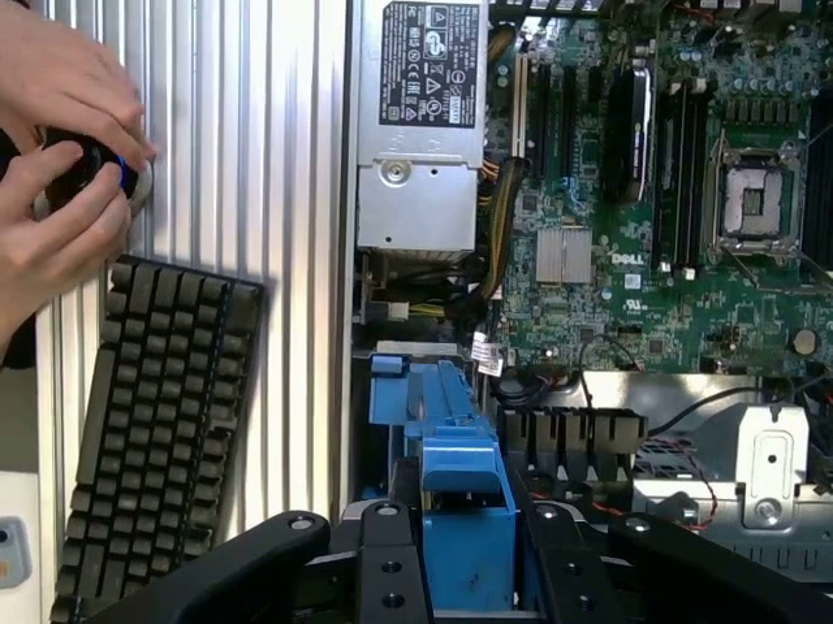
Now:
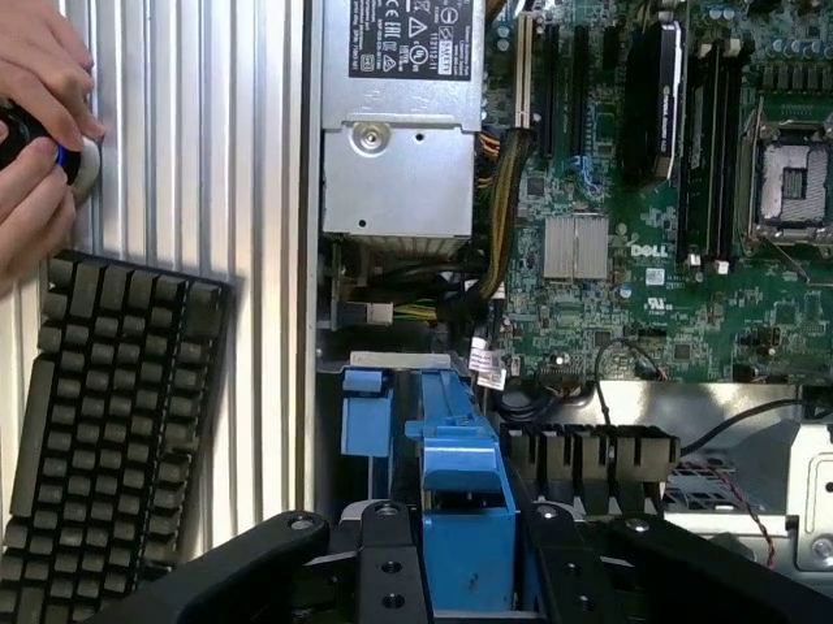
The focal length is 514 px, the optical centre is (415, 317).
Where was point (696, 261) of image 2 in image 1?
[667, 269]
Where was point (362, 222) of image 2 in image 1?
[388, 239]
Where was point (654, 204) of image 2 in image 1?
[631, 219]
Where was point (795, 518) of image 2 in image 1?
[743, 484]
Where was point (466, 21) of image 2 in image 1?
[471, 81]
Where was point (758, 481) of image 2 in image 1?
[714, 455]
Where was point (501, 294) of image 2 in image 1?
[499, 295]
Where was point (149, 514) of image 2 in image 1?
[193, 483]
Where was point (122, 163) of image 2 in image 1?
[171, 179]
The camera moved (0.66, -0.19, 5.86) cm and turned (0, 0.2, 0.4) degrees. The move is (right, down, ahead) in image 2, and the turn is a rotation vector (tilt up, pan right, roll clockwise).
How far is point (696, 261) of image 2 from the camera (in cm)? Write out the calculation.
Same point in image 1: (667, 269)
Lens distortion: small
Corrected for the turn = (667, 269) rotated by (0, -0.2, -0.4) degrees = (664, 267)
Disparity in x = 664 − 696 = -32 px
Pixels from centre = 664 − 415 = 249 px
Depth = (focal length × move right − pixels from centre × move ahead) ÷ disparity = (514 × 0.66 − 249 × 5.86) ÷ (-32) = (339.24 − 1459.14) ÷ (-32) = -1119.9 ÷ (-32) = 35.0 cm
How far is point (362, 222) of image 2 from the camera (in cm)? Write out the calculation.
Same point in image 1: (388, 239)
Lens distortion: small
Corrected for the turn = (388, 239) rotated by (0, -0.2, -0.4) degrees = (386, 239)
Disparity in x = 386 − 362 = 24 px
Pixels from centre = 386 − 415 = -29 px
Depth = (focal length × move right − pixels from centre × move ahead) ÷ disparity = (514 × 0.66 − (-29) × 5.86) ÷ 24 = (339.24 − (-169.94)) ÷ 24 = 509.18 ÷ 24 = 21.2 cm
